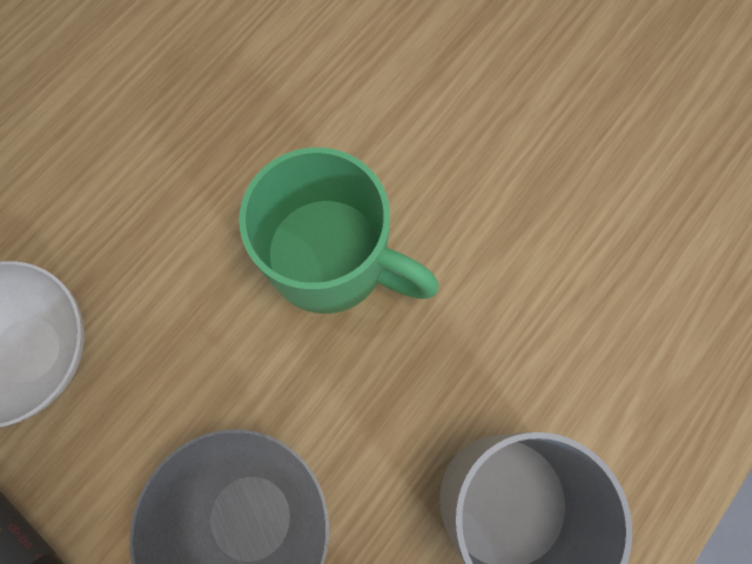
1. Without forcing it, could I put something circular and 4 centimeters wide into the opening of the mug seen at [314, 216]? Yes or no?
yes
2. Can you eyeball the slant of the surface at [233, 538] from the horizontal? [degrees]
0
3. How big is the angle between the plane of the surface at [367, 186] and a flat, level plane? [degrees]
89
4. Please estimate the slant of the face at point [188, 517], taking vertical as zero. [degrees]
27
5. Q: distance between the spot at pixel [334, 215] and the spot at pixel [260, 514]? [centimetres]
17
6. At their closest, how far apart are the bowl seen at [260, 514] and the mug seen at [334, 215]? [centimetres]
7
